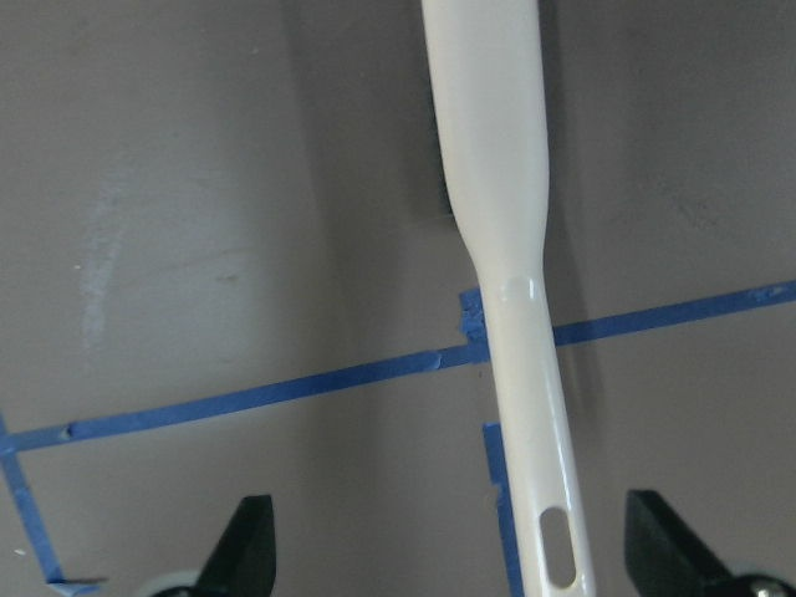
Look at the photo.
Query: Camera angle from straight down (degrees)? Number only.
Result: 13
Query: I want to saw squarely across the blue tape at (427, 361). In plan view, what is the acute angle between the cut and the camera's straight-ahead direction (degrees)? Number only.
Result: 12
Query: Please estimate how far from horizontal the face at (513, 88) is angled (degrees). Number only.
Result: 10
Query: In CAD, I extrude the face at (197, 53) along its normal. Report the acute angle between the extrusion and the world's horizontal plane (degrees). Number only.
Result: 90
